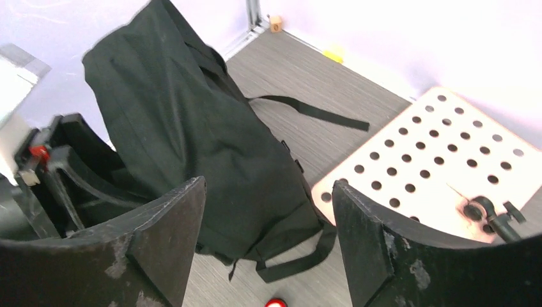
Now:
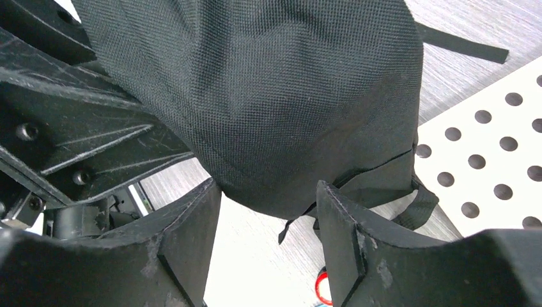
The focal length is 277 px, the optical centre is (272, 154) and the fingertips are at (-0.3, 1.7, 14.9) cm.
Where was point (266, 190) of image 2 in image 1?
[218, 235]
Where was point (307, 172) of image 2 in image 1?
[244, 222]
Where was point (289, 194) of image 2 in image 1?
[236, 236]
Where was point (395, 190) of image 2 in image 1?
[310, 228]
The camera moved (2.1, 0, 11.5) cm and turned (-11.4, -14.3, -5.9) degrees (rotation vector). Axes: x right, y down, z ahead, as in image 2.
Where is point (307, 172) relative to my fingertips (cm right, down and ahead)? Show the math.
Same point in image 1: (244, 222)
Lens distortion: small
Corrected for the turn = (244, 222) rotated by (11.4, 14.3, 5.9) degrees = (310, 166)
Shift in y = 166 - 172 = -6 px, too small to triangulate
Depth ~ 15.2 cm
Right of the camera = (x - centre x) * depth / focal length = (307 - 272) * 15.2 / 277 = 1.9 cm
Down from the camera = (y - centre y) * depth / focal length = (172 - 154) * 15.2 / 277 = 1.0 cm
Offset = (right, down, depth) - fingertips = (1.9, 1.0, 15.2) - (-0.3, 1.7, 14.9) = (2.2, -0.7, 0.3) cm
Between the fingers? maybe
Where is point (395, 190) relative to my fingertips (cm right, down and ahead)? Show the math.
Same point in image 1: (310, 228)
Lens distortion: small, but the shift is too small to rely on once the turn is undone
Depth ~ 31.9 cm
Right of the camera = (x - centre x) * depth / focal length = (395 - 272) * 31.9 / 277 = 14.2 cm
Down from the camera = (y - centre y) * depth / focal length = (190 - 154) * 31.9 / 277 = 4.1 cm
Offset = (right, down, depth) - fingertips = (14.2, 4.1, 31.9) - (-0.3, 1.7, 14.9) = (14.5, 2.4, 17.0) cm
Between the fingers? no
